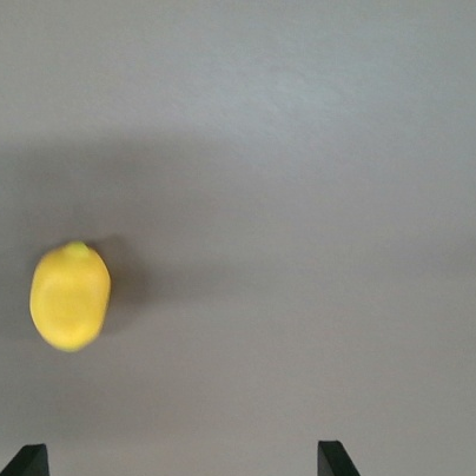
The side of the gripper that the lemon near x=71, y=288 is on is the left.
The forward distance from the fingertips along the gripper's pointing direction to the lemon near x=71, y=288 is 7.9 in.
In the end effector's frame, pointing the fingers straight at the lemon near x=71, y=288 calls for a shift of 3.9 in left and 1.3 in up.
